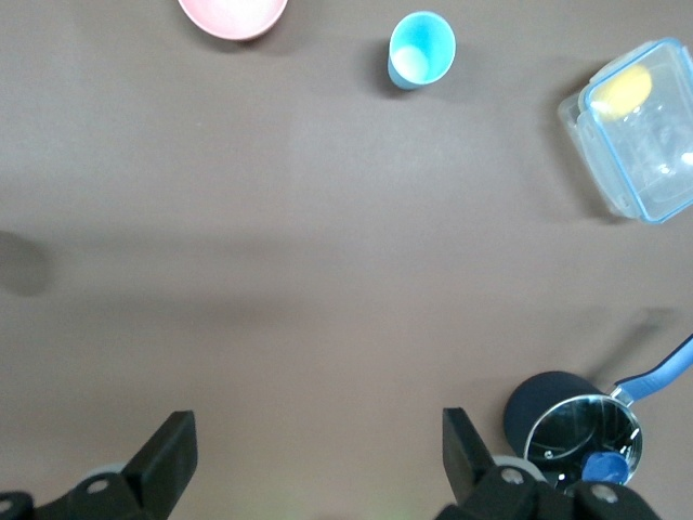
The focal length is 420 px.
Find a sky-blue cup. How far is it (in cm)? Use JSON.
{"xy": [422, 42], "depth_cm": 53.7}
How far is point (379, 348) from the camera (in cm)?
62.7
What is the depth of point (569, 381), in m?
0.615
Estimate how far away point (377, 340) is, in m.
0.625
